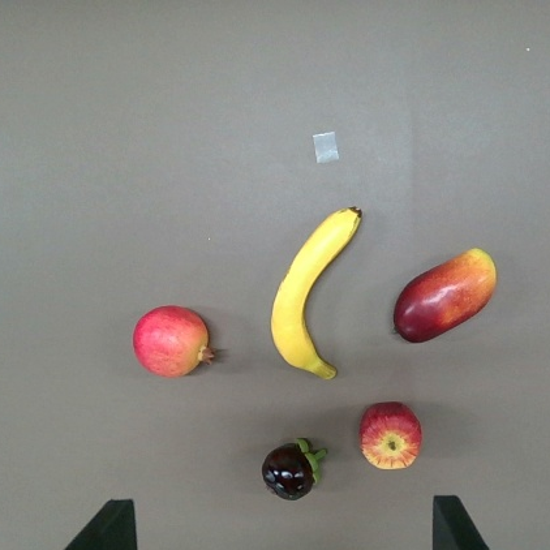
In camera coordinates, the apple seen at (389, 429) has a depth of 525mm.
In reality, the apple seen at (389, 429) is 64mm wide.
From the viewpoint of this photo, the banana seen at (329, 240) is 521mm away.
